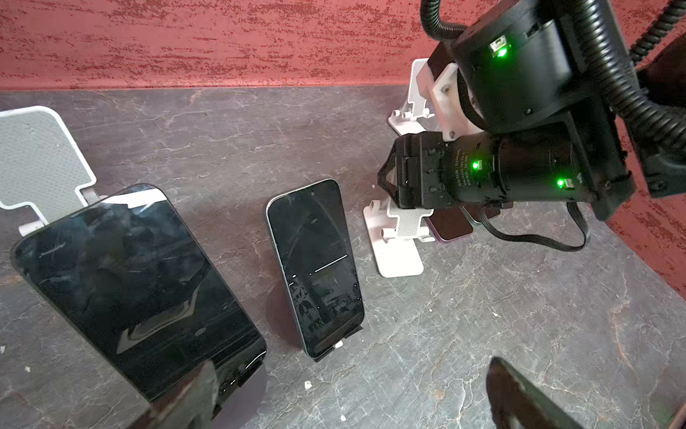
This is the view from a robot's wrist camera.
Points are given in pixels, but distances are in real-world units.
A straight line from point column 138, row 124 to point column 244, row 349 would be 38.6 centimeters long.
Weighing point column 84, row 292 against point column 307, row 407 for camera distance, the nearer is point column 84, row 292.
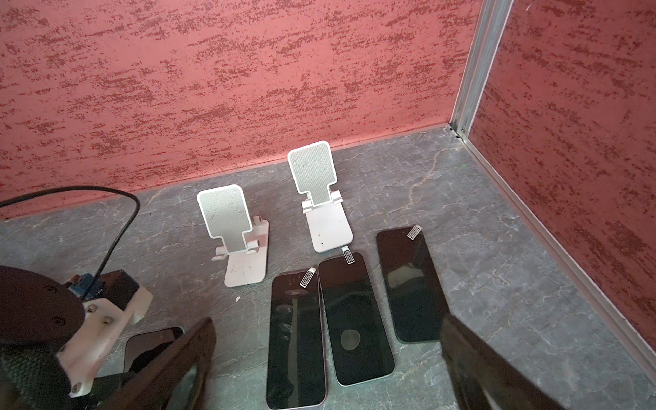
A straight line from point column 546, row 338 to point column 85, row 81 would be 75.6 centimeters long.
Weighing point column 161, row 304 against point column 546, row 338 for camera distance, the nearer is point column 546, row 338.
